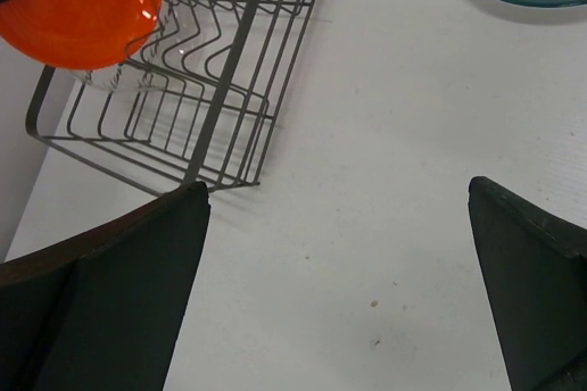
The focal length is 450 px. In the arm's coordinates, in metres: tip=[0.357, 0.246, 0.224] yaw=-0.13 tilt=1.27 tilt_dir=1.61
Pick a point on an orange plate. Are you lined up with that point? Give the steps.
Orange plate: pixel (87, 14)
Spot straight below the gripper: (483, 242)
Offset right in the picture ≈ -0.296 m
Offset up in the picture ≈ 0.206 m
Picture right, in the arm's axes = (cos(yaw), sin(yaw)) = (cos(-0.13), sin(-0.13)) = (0.992, -0.130)
Picture up, in the arm's axes = (-sin(yaw), cos(yaw)) = (0.130, 0.992)
Move = offset right × picture right + offset up × picture up = -0.296 × (0.992, -0.130) + 0.206 × (0.130, 0.992) = (-0.267, 0.243) m
New position = tip + move = (0.357, 0.246) + (-0.267, 0.243) = (0.090, 0.489) m
Distance to move = √((-0.267)² + 0.243²) = 0.361 m
Lined up (within 0.02 m)? 0.361 ≥ 0.02, so no
